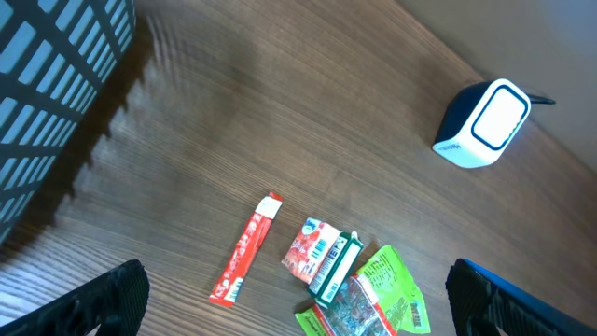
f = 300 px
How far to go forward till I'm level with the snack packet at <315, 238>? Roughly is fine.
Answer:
9in
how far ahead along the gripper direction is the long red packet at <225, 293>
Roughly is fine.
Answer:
8in
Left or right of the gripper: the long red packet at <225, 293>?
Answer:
left
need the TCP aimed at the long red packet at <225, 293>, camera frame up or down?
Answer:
down
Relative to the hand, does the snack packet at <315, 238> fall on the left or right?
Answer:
right
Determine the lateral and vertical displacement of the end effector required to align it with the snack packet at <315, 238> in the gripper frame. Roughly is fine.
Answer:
right 1in, then down 7in
